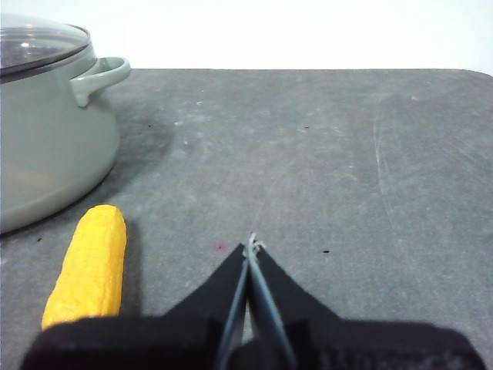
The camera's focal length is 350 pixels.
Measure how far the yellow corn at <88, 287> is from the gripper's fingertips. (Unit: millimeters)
I estimate 128 millimeters.
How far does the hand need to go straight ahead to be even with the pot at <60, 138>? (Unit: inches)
6.6 inches more.
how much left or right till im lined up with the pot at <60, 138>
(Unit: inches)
Probably 6.2 inches left.
